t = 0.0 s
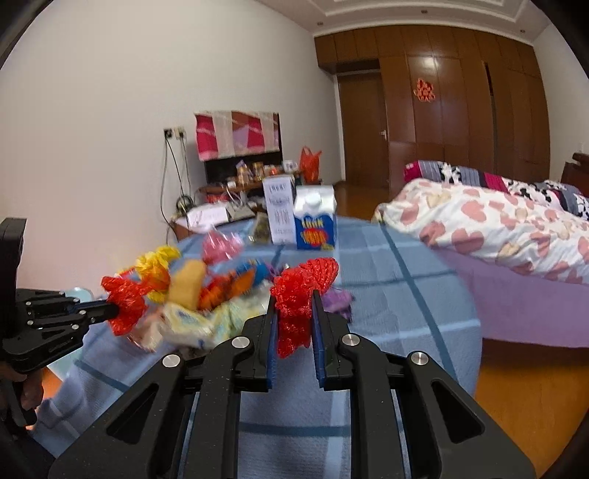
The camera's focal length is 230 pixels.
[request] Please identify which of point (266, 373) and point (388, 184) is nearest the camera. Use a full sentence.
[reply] Of point (388, 184) and point (266, 373), the one nearer the lens is point (266, 373).
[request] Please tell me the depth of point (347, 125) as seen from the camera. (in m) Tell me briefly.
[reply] The picture puts point (347, 125) at a depth of 3.60 metres.
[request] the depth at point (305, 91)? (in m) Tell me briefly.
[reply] Point (305, 91) lies at roughly 2.69 metres from the camera.
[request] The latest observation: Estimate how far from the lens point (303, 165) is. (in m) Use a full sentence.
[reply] From the look of it, point (303, 165) is 2.09 metres from the camera.
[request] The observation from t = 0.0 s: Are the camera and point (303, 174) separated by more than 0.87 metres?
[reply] Yes
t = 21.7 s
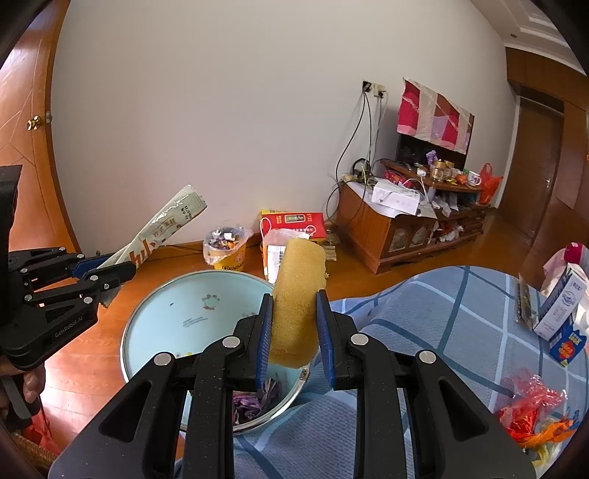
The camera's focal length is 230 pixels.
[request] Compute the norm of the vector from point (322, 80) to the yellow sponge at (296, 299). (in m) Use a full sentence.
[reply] As the crow flies, point (322, 80) to the yellow sponge at (296, 299) is 1.32 metres.
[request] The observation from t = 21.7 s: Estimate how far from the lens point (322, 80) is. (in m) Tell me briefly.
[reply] The camera is separated from point (322, 80) by 1.04 metres.
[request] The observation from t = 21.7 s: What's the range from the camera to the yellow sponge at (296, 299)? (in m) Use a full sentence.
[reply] From the look of it, the yellow sponge at (296, 299) is 0.12 metres from the camera.
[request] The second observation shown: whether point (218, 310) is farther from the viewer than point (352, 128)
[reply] No
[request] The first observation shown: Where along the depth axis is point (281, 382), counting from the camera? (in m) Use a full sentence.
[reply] Seen from the camera, point (281, 382) lies at a depth of 0.18 metres.
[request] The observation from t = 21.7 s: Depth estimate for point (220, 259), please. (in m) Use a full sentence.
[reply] Seen from the camera, point (220, 259) lies at a depth of 1.07 metres.
